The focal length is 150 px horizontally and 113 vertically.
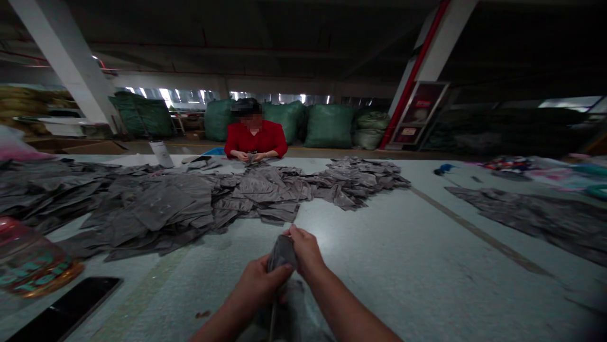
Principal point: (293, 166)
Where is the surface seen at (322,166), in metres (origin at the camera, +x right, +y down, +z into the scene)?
(0.220, 0.000, 1.096)

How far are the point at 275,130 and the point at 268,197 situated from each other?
810 mm

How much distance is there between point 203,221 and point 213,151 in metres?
2.023

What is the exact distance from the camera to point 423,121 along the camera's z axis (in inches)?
182.43

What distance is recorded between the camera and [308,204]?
0.610 m

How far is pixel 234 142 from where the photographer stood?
116.9 centimetres

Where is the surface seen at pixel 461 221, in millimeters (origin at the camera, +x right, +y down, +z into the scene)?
(639, 278, 549)

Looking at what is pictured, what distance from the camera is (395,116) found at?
430.2 centimetres

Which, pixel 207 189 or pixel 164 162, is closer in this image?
pixel 207 189

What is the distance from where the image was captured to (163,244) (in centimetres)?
39.1

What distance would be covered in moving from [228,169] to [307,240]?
0.769 meters

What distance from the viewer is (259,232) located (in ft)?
1.506

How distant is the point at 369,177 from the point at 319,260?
1.962ft

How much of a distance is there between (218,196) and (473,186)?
138.7 centimetres

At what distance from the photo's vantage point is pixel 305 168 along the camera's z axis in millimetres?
990

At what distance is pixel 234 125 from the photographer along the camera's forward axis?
1121 millimetres

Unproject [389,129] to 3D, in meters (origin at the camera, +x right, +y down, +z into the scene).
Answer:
(3.004, -1.528, 4.539)

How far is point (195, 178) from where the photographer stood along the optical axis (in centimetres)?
52.9

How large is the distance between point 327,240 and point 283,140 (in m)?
0.964
